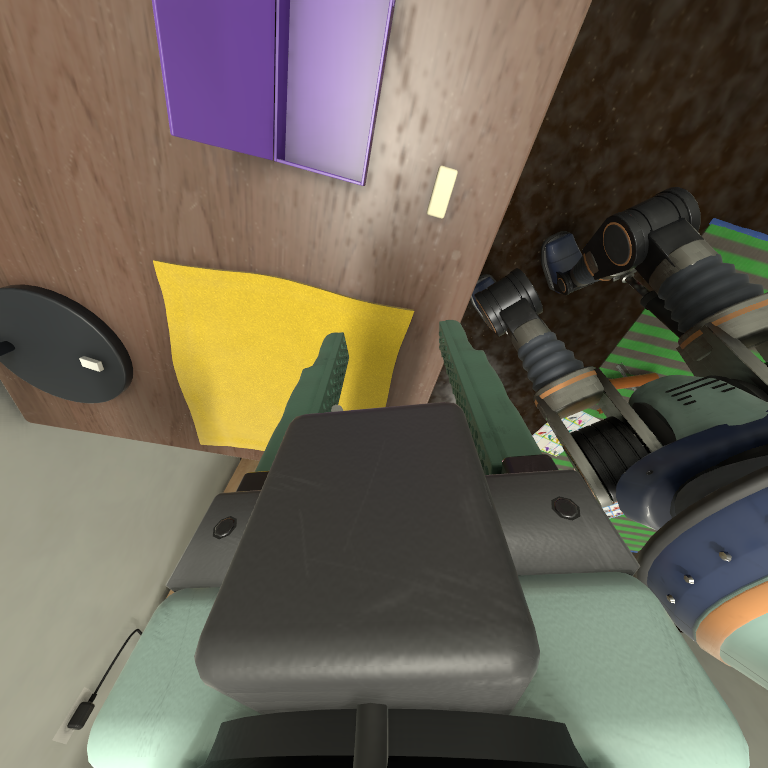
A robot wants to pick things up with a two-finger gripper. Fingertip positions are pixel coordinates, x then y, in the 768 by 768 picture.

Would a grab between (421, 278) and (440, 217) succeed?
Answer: No

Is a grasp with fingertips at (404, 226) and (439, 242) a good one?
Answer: No

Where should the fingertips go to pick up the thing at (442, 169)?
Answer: [[418, 187], [461, 198]]

